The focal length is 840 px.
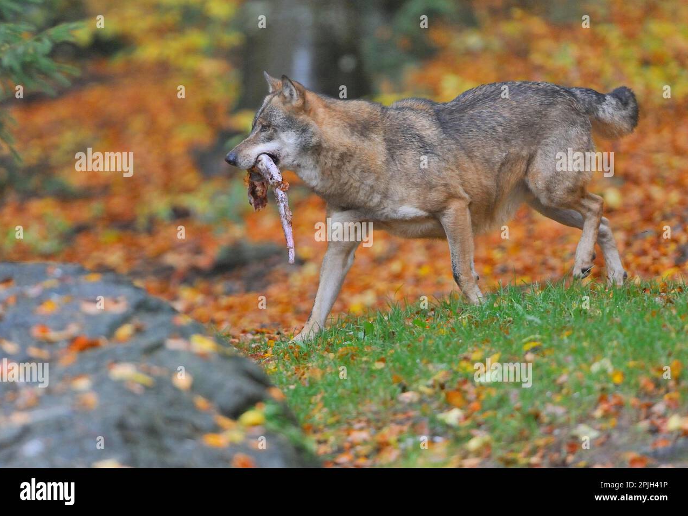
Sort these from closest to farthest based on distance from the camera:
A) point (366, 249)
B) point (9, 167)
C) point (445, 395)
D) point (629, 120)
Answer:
point (445, 395) < point (629, 120) < point (366, 249) < point (9, 167)

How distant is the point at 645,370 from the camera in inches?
233

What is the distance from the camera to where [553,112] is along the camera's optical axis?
8907 millimetres

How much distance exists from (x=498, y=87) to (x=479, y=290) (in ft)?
7.74

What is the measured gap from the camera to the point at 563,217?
937 centimetres

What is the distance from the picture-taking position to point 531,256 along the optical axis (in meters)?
12.4

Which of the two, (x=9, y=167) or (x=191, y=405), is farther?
(x=9, y=167)

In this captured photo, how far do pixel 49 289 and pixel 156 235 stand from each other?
10189 mm

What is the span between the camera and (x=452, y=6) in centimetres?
1884

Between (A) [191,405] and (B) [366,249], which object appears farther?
(B) [366,249]

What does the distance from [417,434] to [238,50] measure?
63.3 ft

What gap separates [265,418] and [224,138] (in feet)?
40.9

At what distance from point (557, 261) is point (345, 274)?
13.9ft

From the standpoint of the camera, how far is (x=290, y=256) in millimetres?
8070

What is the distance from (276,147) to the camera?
8023mm

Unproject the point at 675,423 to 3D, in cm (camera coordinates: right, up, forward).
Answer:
(212, -106, 540)

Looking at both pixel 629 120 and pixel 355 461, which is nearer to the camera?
pixel 355 461

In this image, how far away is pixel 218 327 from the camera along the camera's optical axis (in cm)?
953

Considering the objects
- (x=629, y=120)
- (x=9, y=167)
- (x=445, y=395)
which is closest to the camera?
(x=445, y=395)

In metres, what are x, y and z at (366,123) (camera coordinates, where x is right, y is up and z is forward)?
(0.23, 1.36, 8.48)

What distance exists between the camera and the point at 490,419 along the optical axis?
5.80m

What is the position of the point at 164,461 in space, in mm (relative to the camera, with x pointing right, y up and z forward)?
(-1039, -1181, 4882)

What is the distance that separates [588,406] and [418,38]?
16888mm
